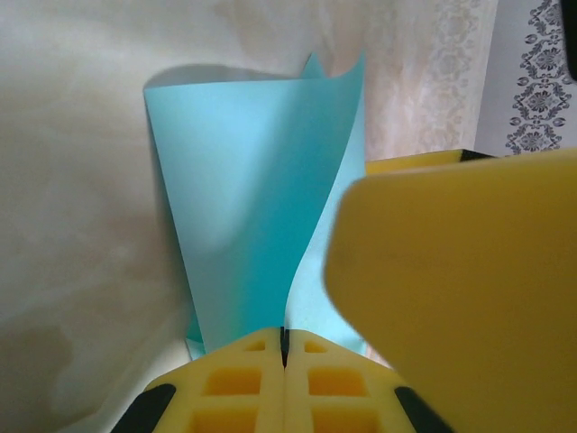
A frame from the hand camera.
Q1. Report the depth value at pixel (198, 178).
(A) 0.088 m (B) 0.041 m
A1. (A) 0.088 m

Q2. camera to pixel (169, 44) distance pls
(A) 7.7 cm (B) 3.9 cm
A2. (A) 7.7 cm

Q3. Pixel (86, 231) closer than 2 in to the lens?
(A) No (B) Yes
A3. (A) No

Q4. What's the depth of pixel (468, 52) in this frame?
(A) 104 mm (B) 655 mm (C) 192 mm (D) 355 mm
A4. (D) 355 mm

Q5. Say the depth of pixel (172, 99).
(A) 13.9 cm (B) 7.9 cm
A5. (B) 7.9 cm

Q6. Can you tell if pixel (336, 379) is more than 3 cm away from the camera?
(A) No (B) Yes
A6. (B) Yes

